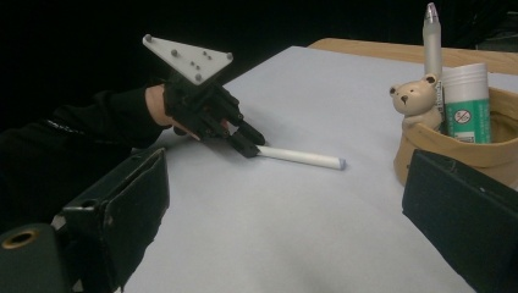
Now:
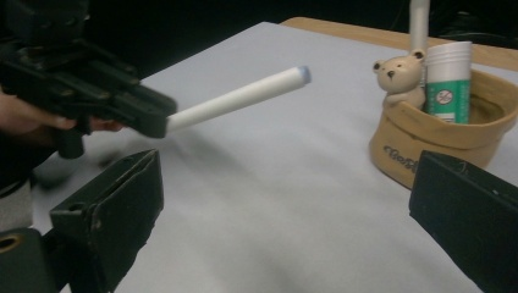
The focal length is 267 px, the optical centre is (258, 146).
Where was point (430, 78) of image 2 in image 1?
[448, 99]
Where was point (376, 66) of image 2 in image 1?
[392, 90]
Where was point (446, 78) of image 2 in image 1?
[463, 99]
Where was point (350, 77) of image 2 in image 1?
[376, 96]
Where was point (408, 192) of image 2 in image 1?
hidden
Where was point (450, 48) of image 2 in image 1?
[465, 70]
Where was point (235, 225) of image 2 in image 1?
[266, 240]
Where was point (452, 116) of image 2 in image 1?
[472, 135]
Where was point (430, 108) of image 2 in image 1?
[449, 127]
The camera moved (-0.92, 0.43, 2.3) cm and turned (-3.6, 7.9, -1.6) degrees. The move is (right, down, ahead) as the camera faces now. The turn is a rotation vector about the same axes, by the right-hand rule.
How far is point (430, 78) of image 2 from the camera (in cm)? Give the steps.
In image 1: (448, 99)
Lens distortion: small
With the camera's turn undone = (448, 99) rotated by (3.6, -7.9, 1.6) degrees = (400, 91)
Disparity in x = 400 - 430 = -30 px
Pixels from centre = 400 - 258 = 142 px
Depth = (focal length * move right - pixels from centre * move ahead) / disparity = (267 * (-0.92) - 142 * 2.3) / (-30) = (-245.64 - 326.6) / (-30) = -572.24 / (-30) = 19.1 cm
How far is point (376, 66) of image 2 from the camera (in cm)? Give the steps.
In image 1: (392, 90)
Lens distortion: small
With the camera's turn undone = (392, 90) rotated by (3.6, -7.9, 1.6) degrees = (352, 79)
Disparity in x = 352 - 376 = -24 px
Pixels from centre = 352 - 258 = 94 px
Depth = (focal length * move right - pixels from centre * move ahead) / disparity = (267 * (-0.92) - 94 * 2.3) / (-24) = (-245.64 - 216.2) / (-24) = -461.84 / (-24) = 19.2 cm
